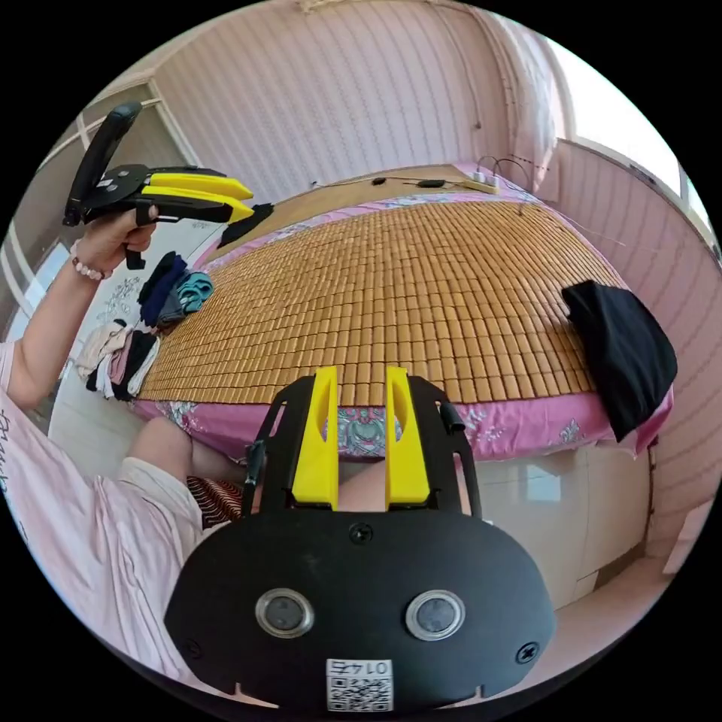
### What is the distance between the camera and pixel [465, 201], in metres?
0.741 metres

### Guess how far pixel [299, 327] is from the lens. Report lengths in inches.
20.7 inches

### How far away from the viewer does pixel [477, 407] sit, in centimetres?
32.3 centimetres

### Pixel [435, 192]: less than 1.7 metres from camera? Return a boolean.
True

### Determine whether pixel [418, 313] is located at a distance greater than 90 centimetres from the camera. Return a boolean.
False

